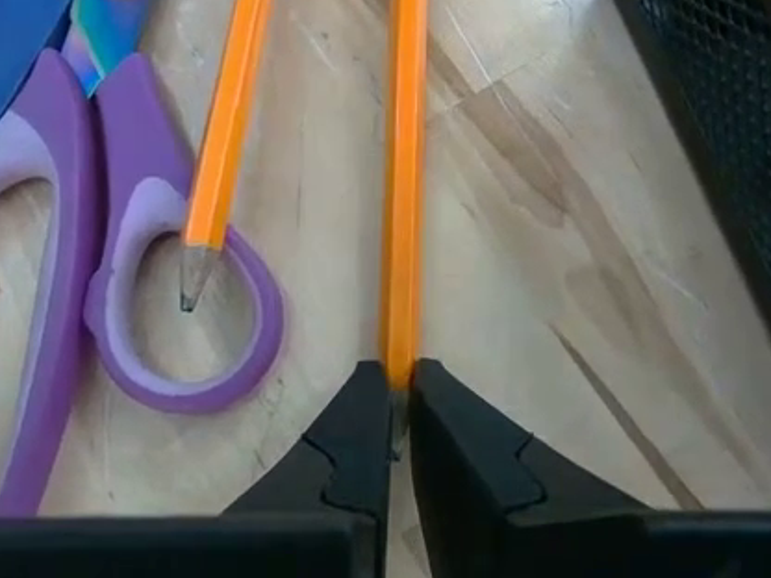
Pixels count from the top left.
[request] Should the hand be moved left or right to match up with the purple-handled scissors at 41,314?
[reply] left
